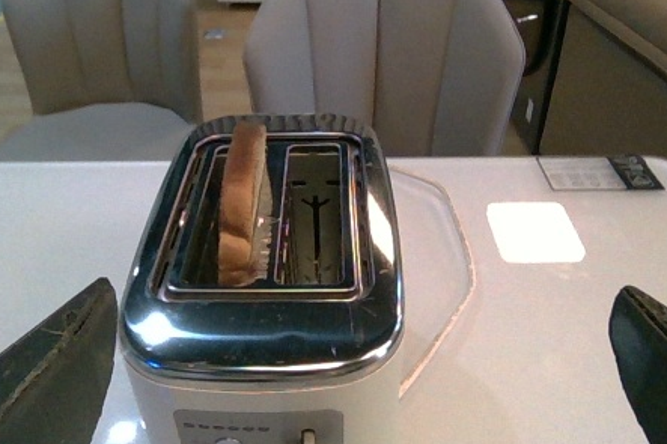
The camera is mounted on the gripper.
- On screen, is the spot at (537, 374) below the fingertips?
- Yes.
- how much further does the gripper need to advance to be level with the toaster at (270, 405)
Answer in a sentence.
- Only counting the approach direction, the toaster at (270, 405) is forward of the fingertip plane by 11.4 cm.
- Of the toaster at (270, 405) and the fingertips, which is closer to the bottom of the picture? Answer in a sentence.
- The toaster at (270, 405) is nearer the bottom of the picture than the fingertips.
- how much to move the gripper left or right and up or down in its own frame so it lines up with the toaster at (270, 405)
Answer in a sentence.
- In the gripper's own frame, pointing the fingers straight at the toaster at (270, 405) calls for a shift of 2.9 cm to the left and 17.0 cm down.
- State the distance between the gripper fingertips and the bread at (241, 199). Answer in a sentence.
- Right now, the bread at (241, 199) is 24.1 cm from the gripper tips.
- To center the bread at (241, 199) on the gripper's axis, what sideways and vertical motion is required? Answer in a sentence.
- To line the gripper up with the bread at (241, 199) in its own frame, it should move 4.9 cm to the left and 11.3 cm down.
